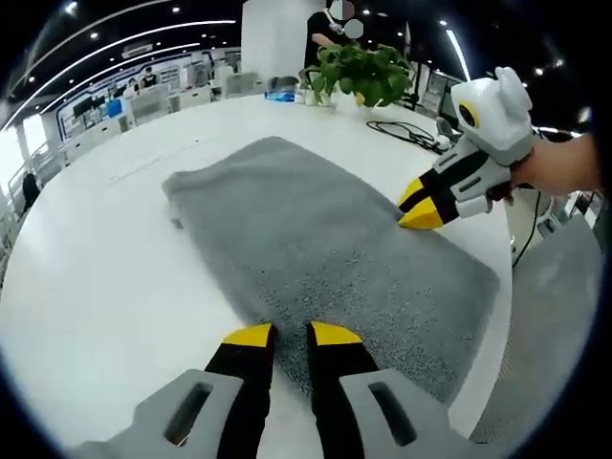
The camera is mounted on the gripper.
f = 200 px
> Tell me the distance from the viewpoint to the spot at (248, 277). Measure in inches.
about 5.2 inches
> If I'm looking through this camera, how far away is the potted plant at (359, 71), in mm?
about 450 millimeters
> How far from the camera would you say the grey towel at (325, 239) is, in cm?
about 15.8 centimeters
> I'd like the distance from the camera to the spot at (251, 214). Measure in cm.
about 17.1 centimeters
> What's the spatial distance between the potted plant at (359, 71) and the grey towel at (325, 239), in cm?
about 59.9 centimeters
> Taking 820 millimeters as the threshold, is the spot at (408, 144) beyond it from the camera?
no
